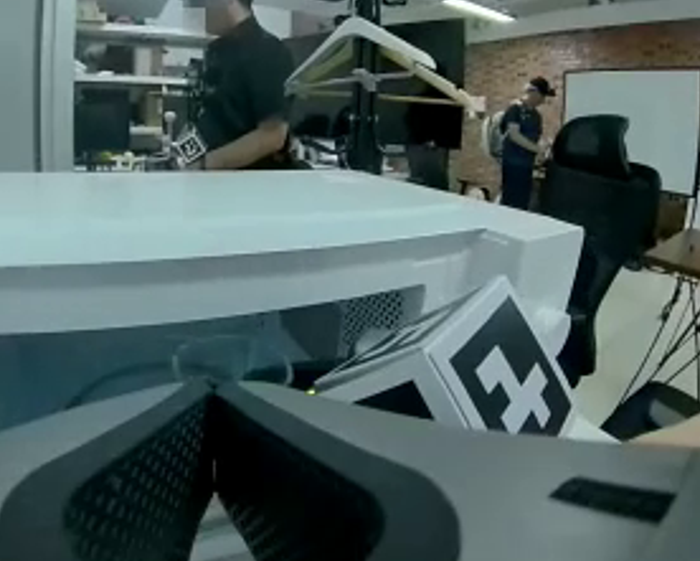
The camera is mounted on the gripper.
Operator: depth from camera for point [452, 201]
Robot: 34.2 cm
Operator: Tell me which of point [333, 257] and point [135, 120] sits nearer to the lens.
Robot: point [333, 257]
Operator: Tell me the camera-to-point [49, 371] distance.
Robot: 30.2 cm
